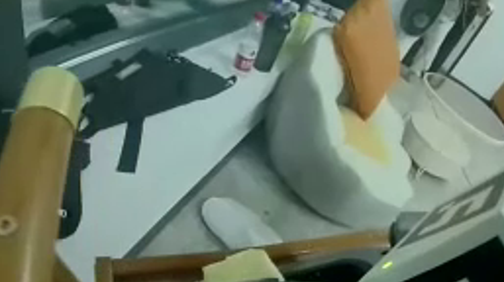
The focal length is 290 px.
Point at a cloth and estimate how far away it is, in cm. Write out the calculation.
Position in the image: (246, 271)
Edge pixels: (203, 271), (274, 264)
Apparent span = √((274 − 203)² + (271 − 264)²) = 71 px
True span ≈ 5.4 cm
Depth = focal length × true span / apparent span = 290 × 5.4 / 71 = 22.1 cm
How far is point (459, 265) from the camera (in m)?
0.088
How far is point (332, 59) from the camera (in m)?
1.079
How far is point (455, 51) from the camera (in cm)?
295.2
